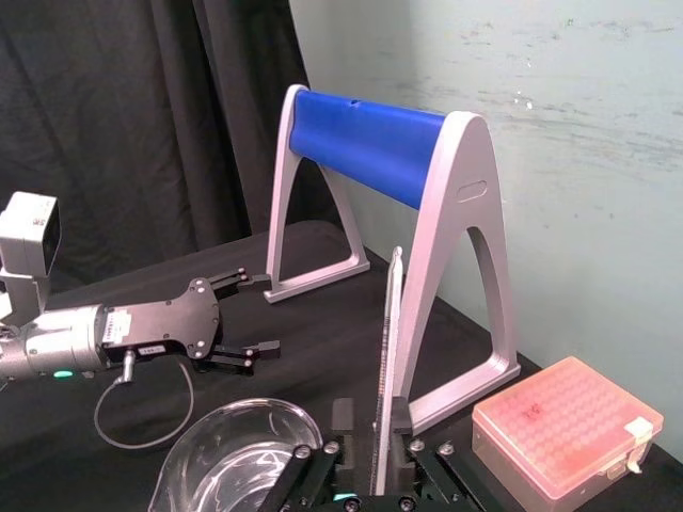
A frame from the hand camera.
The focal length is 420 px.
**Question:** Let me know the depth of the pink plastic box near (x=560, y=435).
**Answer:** 305 millimeters.

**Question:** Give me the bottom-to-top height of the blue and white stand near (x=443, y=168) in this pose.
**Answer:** 265 millimeters.

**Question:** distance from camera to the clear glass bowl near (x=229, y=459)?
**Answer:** 279 millimeters.

